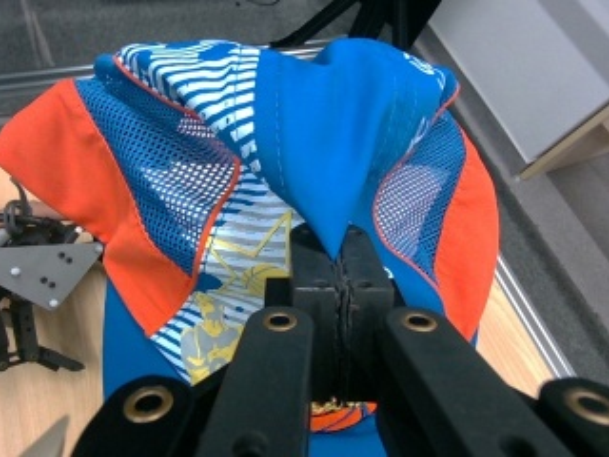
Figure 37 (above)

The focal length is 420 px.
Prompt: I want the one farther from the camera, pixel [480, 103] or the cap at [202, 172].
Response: pixel [480, 103]

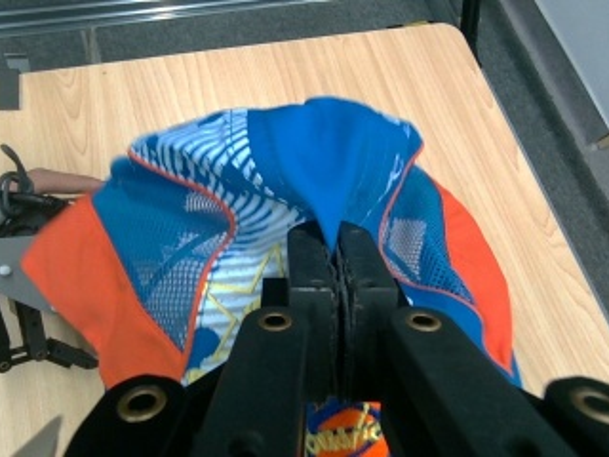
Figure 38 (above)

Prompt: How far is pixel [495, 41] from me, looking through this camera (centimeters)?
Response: It's 140 cm away.

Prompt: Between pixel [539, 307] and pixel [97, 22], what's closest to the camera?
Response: Going with pixel [539, 307].

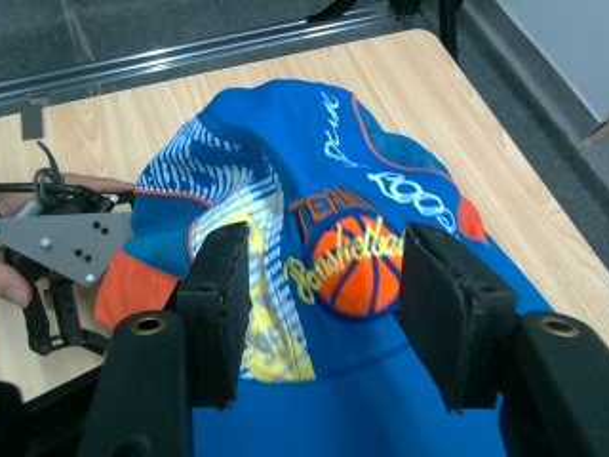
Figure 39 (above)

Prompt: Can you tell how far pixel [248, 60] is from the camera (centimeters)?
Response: Approximately 135 cm.

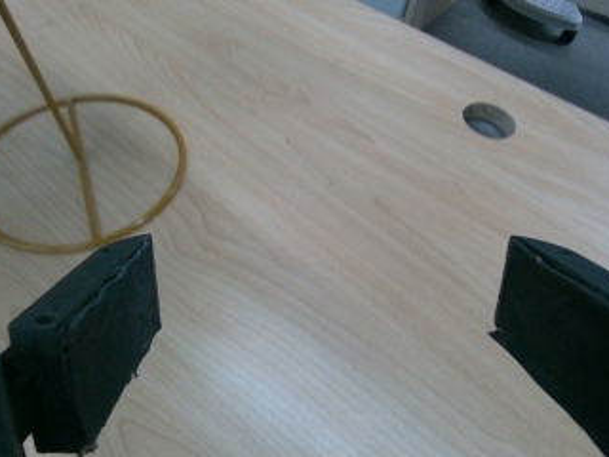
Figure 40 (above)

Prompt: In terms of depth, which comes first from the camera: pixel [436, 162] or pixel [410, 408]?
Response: Should be pixel [410, 408].

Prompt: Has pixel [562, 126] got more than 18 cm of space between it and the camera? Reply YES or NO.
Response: YES

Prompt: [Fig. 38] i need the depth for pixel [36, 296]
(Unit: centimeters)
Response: Roughly 23 cm from the viewpoint.

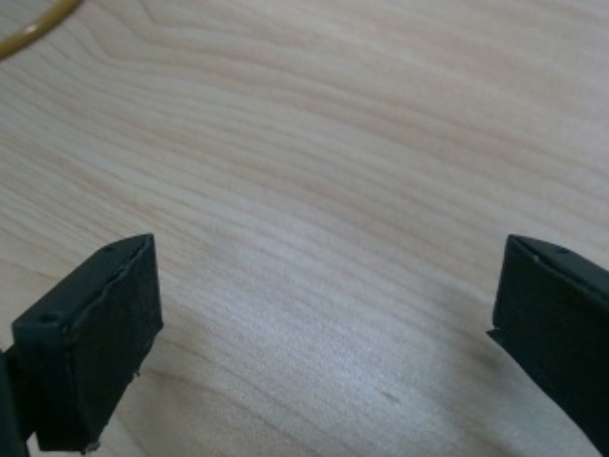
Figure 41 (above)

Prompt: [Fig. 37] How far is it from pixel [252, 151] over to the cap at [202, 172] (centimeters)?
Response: Just about 3 cm.

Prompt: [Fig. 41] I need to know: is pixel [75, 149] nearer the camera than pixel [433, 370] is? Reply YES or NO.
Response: NO

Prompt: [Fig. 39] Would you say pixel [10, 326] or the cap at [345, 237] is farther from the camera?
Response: Pixel [10, 326], by depth.

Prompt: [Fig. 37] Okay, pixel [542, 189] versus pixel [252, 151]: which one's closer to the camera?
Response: Pixel [252, 151] is closer to the camera.

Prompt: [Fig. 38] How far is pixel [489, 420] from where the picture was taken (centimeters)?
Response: The camera is 5 cm from pixel [489, 420].

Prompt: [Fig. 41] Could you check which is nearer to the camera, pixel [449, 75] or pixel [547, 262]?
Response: Pixel [547, 262] is nearer the lens.

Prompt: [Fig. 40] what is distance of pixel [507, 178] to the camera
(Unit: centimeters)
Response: Pixel [507, 178] sits about 35 cm away.

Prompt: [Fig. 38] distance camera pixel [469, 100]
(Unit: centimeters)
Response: Depth: 50 cm.

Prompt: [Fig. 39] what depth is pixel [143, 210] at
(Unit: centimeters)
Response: 20 cm, roughly.

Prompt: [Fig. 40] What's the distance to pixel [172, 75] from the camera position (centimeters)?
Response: Its depth is about 38 cm.

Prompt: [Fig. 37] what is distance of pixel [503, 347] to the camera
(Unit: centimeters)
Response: Its depth is about 51 cm.

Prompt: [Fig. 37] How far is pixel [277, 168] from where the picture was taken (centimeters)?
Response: Maybe 10 cm.

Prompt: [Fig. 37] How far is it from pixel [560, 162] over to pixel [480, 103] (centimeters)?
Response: Approximately 36 cm.

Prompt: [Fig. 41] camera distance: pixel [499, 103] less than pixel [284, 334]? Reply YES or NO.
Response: NO

